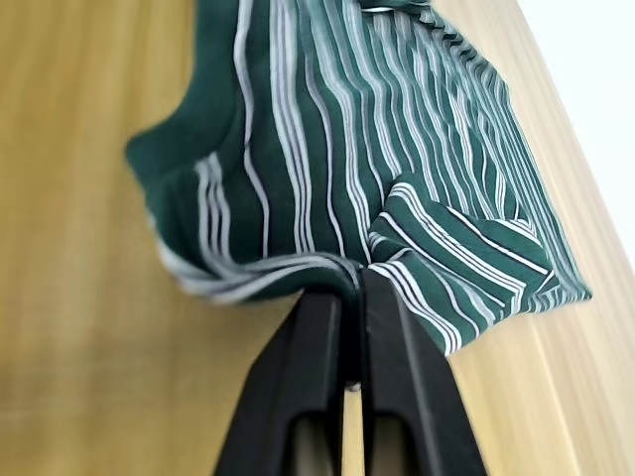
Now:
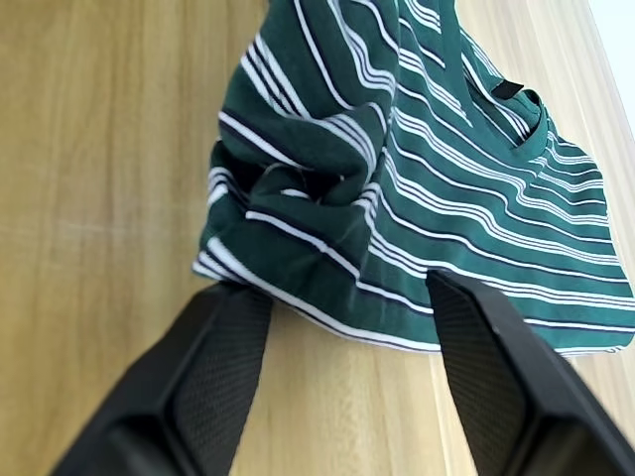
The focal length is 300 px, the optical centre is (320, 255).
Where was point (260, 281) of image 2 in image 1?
moved
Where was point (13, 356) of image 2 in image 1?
out of view
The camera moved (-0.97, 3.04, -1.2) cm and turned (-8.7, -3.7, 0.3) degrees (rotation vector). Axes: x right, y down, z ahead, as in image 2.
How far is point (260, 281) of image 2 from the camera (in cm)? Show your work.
Match in image 1: it moved, so can't triangulate
Depth by eye ≈ 8.2 cm
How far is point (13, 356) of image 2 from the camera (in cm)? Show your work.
Match in image 1: out of view, so can't triangulate
Depth by eye ≈ 7.8 cm
